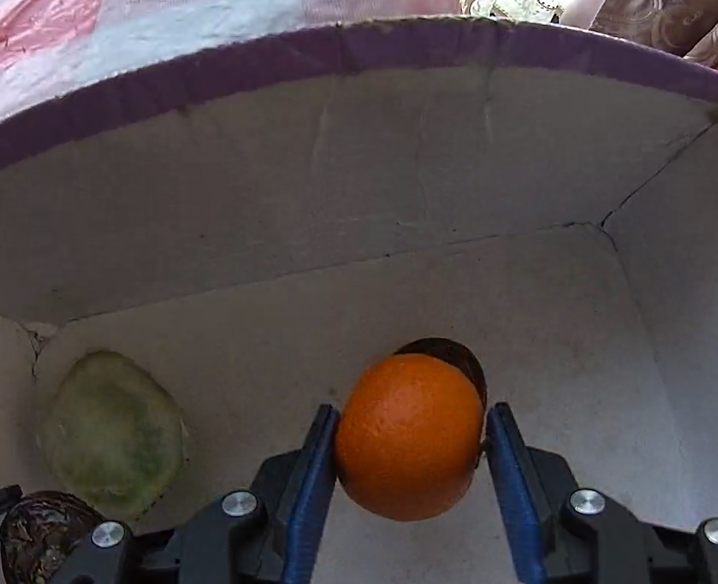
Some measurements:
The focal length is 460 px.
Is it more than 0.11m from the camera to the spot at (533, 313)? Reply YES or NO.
YES.
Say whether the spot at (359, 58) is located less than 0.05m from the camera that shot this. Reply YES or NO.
NO.
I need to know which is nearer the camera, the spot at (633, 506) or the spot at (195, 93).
The spot at (195, 93).
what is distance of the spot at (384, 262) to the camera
About 0.196m.
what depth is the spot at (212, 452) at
About 0.165m.
